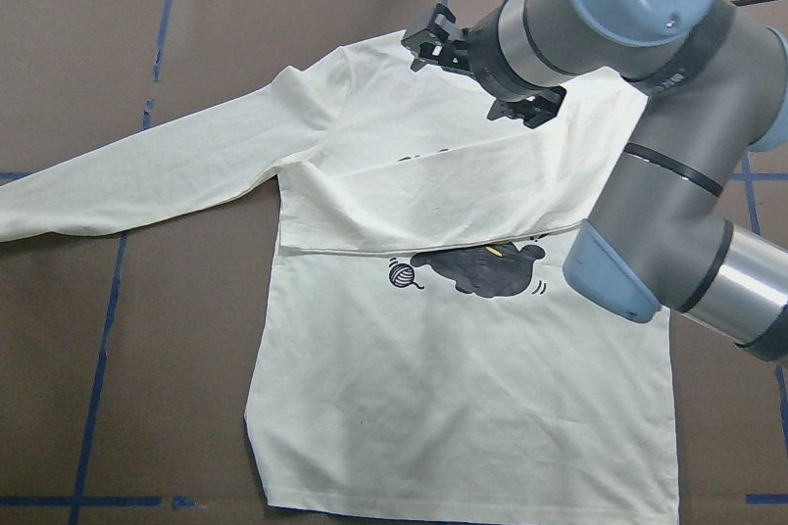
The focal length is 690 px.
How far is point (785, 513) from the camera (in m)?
0.759
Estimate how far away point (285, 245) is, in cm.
85.7
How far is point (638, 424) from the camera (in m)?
0.785
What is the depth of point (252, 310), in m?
0.829
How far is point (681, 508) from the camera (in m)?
0.753
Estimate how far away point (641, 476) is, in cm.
76.5
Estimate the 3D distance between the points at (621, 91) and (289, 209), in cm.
47.2
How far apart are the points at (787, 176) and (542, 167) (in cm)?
32.2
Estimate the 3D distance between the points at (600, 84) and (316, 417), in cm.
57.7
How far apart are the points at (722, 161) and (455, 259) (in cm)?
44.2
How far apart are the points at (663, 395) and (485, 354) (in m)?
0.210
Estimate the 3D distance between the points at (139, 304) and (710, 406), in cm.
69.0
